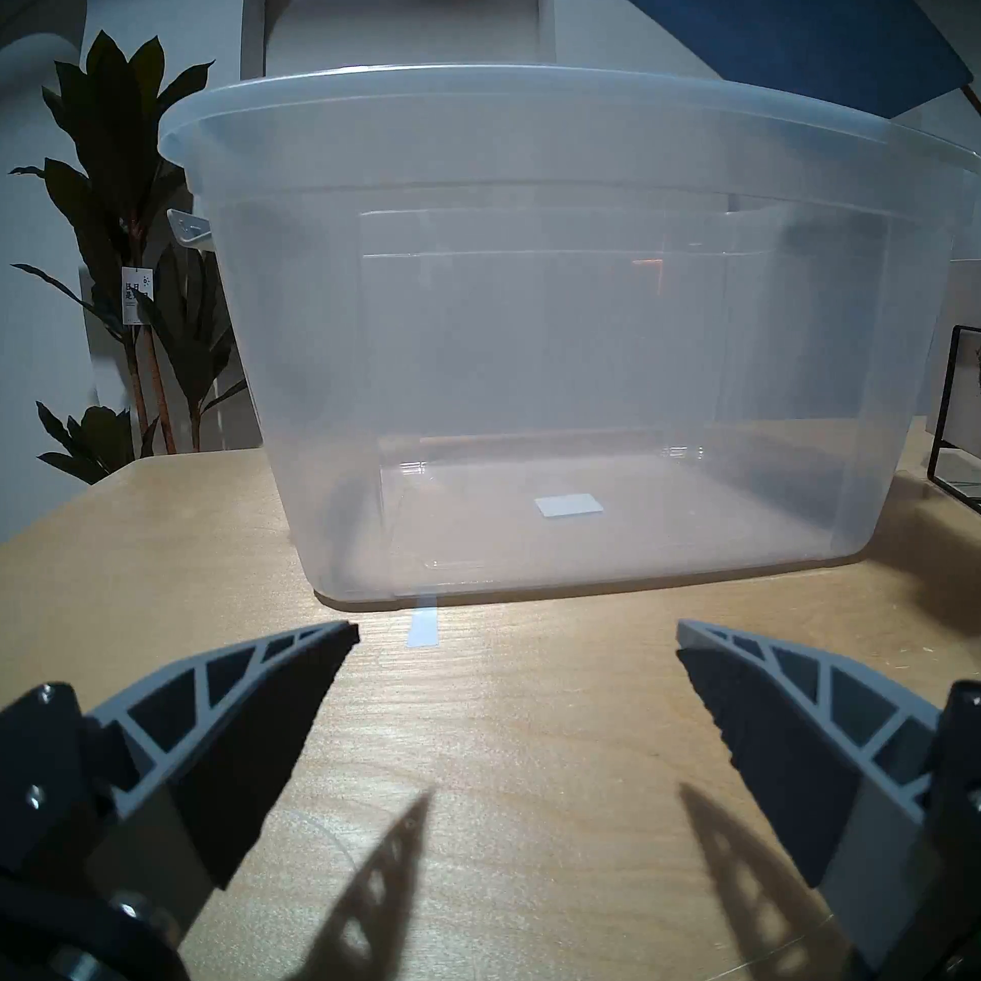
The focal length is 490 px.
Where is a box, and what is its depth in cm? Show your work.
Position in the image: (586, 325)
Opposite edges: (568, 67), (604, 589)
Apparent size = √((604 − 568)² + (589 − 67)²) = 523 px
Real size ≈ 23.3 cm
Depth = focal length × real size / apparent size = 490 × 23.3 / 523 = 21.8 cm
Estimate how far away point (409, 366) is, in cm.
20.3
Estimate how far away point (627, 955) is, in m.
0.105
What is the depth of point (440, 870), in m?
0.129
